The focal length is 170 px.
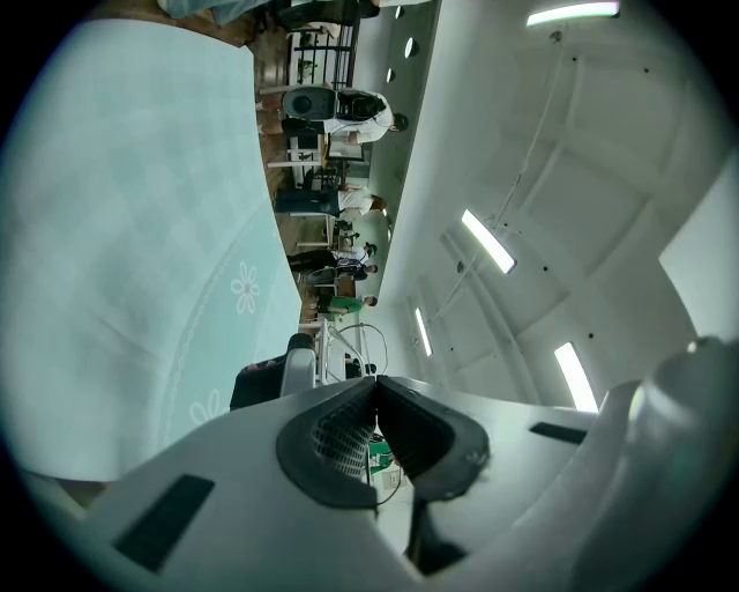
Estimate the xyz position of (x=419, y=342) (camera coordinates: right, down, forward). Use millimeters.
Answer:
(1385, 1442, 4891)

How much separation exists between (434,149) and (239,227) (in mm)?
3463

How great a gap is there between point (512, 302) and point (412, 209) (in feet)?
8.43

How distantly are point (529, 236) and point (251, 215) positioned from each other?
10.727ft

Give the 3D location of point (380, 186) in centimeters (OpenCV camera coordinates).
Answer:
(30.9, -398.0, 592.3)

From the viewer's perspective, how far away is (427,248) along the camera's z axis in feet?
13.66

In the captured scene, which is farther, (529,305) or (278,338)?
(529,305)

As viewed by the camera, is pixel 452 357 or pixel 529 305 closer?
pixel 529 305

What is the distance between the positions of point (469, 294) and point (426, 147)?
9.106 feet

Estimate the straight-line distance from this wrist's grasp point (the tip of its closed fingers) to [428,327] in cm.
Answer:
470.3

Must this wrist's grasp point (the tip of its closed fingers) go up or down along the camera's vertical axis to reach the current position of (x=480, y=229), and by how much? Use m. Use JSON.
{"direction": "up", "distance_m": 0.885}

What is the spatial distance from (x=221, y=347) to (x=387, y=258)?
4262mm

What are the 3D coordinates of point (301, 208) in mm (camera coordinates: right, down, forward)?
(-959, -1159, 2159)

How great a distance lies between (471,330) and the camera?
3.37 meters

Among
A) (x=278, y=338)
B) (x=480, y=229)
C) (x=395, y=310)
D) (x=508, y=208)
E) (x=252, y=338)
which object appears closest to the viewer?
(x=252, y=338)

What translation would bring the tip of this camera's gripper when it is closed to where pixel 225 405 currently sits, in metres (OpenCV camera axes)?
(-0.351, 0.209, 0.186)

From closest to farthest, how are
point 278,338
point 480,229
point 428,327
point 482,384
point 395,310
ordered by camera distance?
point 278,338 < point 480,229 < point 482,384 < point 428,327 < point 395,310

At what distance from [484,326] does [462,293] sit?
0.86m

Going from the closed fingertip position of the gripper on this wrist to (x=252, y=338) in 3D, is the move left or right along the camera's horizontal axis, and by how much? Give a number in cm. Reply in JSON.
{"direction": "left", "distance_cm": 37.8}

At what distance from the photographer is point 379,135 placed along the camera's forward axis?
134.9 centimetres

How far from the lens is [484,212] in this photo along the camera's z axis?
286.9 centimetres

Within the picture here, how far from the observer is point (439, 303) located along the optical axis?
14.284ft

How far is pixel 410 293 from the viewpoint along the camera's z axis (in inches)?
215.78

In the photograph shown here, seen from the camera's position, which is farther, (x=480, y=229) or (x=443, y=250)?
(x=443, y=250)

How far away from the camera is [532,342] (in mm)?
2022

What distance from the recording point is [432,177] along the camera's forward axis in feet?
9.40

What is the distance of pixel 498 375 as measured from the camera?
2614 millimetres
